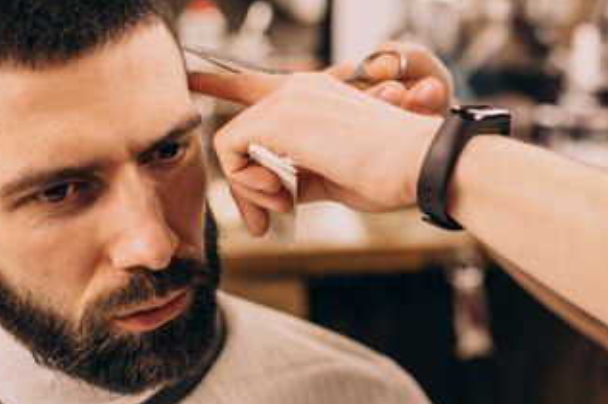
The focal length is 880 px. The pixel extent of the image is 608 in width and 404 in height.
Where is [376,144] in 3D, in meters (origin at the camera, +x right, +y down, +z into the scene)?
(0.07, -0.06, 0.88)

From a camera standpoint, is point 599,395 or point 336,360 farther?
point 599,395

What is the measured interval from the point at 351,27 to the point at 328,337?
1.63 meters

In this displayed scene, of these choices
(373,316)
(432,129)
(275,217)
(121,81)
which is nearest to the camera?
(432,129)

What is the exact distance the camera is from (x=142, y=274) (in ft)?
3.44

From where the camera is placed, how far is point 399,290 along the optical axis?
2.45 metres

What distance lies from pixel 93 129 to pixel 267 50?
6.70 ft

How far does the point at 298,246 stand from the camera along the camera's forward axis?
216cm

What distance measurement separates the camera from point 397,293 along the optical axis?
2.45 meters

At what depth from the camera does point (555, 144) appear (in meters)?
2.60

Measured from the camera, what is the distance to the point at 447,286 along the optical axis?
247cm

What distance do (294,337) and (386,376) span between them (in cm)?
15

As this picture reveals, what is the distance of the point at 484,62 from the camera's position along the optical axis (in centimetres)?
287

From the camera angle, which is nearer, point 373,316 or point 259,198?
point 259,198

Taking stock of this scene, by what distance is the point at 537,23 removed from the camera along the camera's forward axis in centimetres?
346

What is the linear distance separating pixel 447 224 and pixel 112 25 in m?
0.47

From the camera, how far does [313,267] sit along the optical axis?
7.17 ft

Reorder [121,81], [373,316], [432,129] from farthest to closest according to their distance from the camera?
[373,316] > [121,81] > [432,129]

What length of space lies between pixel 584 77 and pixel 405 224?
1148mm

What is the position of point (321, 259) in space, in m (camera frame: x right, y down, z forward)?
(0.04, 0.14, 2.18)

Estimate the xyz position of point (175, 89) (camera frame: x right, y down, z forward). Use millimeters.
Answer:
(-159, -140, 1081)

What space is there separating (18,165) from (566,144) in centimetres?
194

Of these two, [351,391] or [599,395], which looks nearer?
[351,391]
